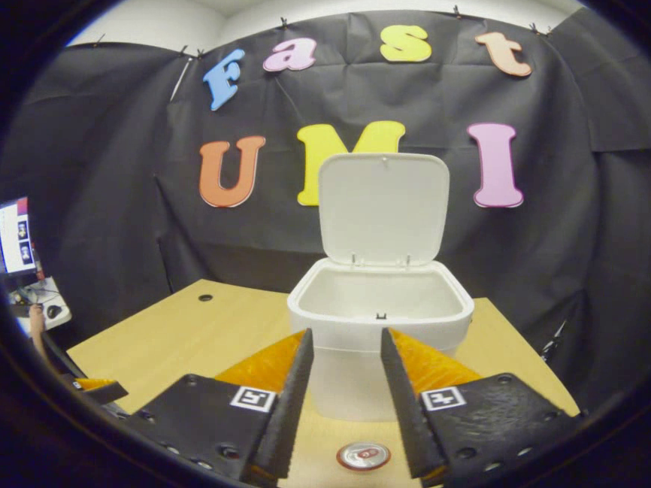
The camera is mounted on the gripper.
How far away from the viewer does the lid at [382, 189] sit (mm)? 361
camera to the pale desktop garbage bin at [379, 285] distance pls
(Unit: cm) 39.5
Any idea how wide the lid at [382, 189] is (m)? 0.200
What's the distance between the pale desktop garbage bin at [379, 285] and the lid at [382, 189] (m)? 0.180
